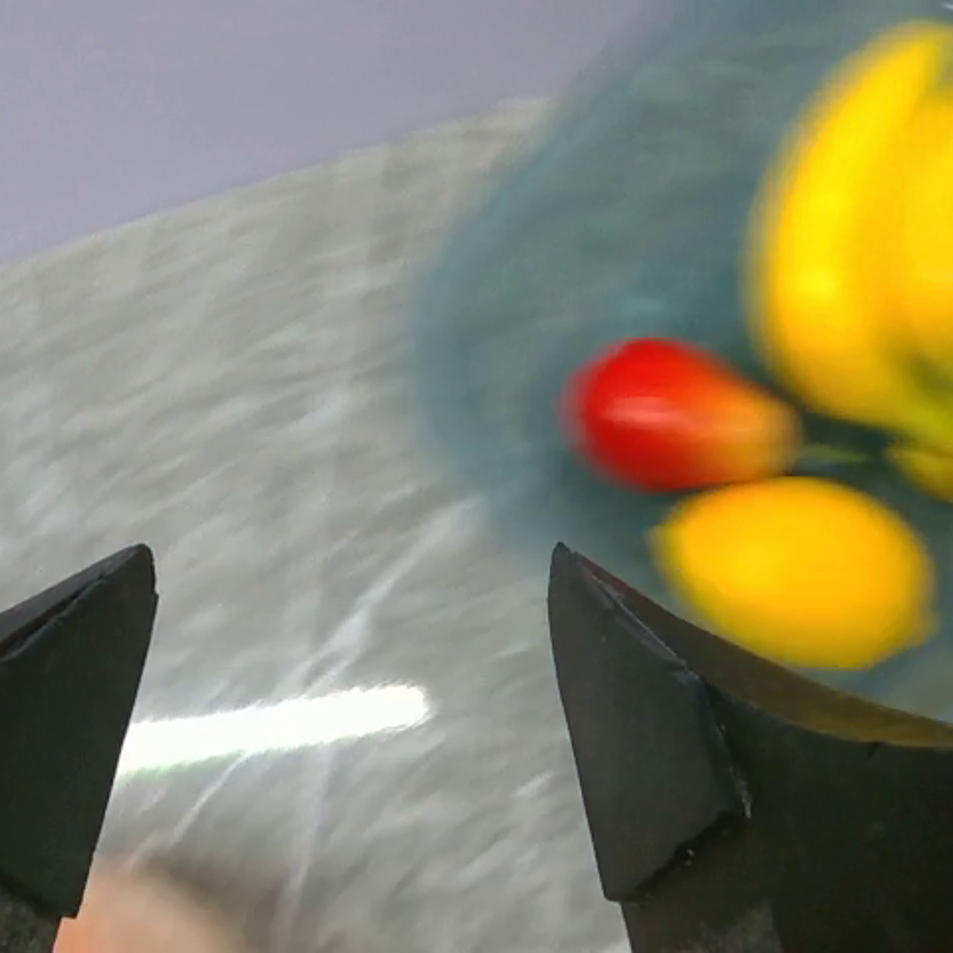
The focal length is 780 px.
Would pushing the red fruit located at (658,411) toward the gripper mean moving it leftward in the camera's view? yes
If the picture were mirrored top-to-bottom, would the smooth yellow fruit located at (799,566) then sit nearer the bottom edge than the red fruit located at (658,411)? no
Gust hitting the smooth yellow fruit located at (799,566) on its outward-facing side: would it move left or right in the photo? left
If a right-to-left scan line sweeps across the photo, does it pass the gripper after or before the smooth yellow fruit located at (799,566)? after
